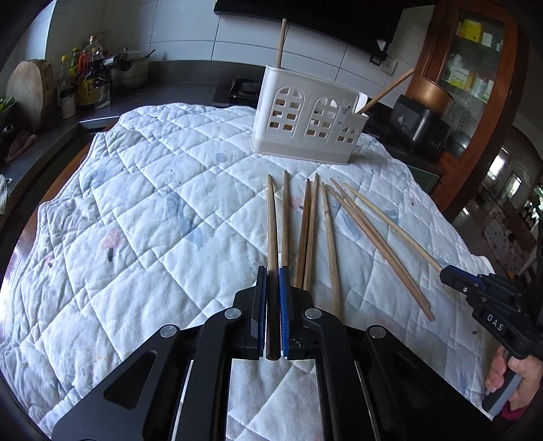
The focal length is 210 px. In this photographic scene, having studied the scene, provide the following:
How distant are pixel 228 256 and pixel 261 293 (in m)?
0.093

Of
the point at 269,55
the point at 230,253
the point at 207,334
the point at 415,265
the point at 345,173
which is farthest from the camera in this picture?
the point at 269,55

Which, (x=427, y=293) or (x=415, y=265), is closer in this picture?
(x=427, y=293)

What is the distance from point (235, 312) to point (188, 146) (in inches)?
11.80

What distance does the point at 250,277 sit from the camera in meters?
0.173

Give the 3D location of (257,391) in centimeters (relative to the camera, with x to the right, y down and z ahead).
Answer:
(-1.1, 11.7, 10.7)

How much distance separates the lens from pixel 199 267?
168mm

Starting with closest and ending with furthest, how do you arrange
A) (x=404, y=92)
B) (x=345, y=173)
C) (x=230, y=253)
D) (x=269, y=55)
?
1. (x=230, y=253)
2. (x=345, y=173)
3. (x=269, y=55)
4. (x=404, y=92)

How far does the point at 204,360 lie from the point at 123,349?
11.0 cm

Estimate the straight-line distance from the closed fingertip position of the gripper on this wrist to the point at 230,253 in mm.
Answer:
68

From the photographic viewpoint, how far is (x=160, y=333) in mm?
62

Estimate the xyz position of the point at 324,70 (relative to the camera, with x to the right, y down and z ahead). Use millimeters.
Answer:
(266, -784, 877)

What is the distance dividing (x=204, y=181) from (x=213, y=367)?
0.231 metres

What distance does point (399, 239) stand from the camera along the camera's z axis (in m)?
0.261

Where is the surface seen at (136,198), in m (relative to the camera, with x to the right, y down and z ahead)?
(-0.159, -0.024, 0.203)

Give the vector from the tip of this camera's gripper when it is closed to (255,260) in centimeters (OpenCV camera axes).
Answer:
(-1.6, 0.2, 5.7)

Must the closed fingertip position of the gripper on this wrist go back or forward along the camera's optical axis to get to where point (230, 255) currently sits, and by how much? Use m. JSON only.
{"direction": "forward", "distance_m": 0.053}

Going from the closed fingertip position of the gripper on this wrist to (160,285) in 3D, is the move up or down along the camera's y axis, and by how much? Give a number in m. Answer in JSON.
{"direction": "down", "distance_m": 0.019}

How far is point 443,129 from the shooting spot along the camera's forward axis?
686mm

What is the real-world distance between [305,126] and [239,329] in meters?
0.307

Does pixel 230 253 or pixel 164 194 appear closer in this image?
pixel 230 253

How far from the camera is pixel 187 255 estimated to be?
17.3 cm

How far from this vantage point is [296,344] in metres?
0.068

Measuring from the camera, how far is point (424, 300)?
0.606ft

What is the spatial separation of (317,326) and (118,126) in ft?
1.627

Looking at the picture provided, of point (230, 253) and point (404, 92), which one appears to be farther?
point (404, 92)

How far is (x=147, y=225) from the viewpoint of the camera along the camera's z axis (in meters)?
0.183
